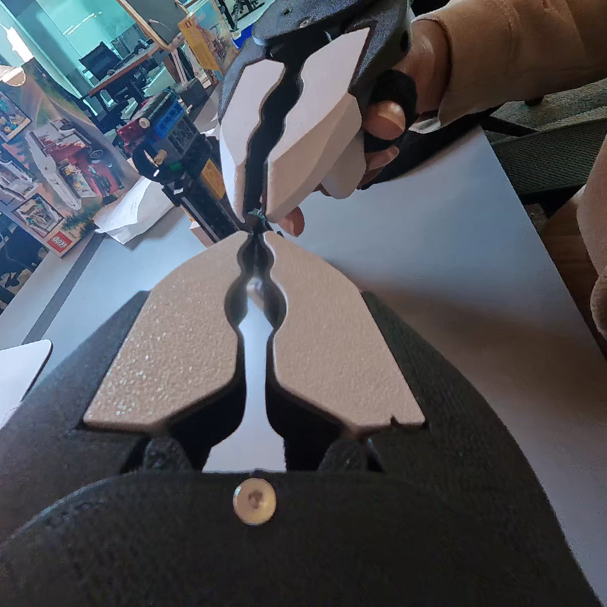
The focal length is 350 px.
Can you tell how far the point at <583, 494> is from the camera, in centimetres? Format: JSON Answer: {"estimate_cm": 17.6}
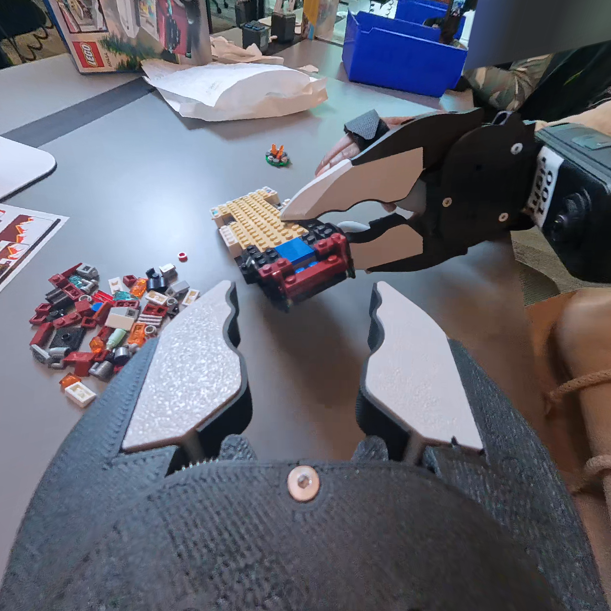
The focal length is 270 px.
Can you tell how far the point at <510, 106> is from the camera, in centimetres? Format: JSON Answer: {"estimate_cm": 78.8}
